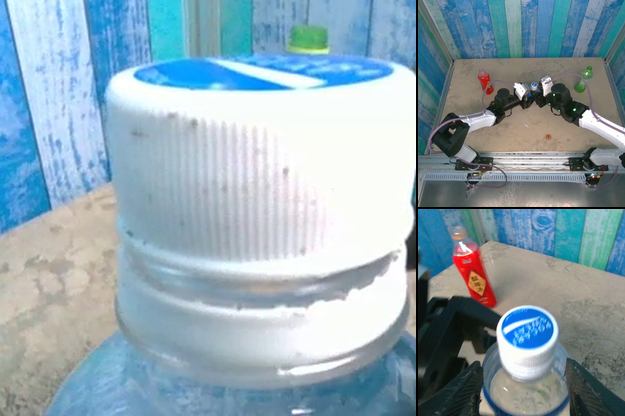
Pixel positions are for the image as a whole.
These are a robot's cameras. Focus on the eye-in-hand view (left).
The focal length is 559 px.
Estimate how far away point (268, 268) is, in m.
0.045
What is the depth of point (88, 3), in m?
0.602
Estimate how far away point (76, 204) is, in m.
0.626
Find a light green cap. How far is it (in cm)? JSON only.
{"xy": [308, 39], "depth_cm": 38.2}
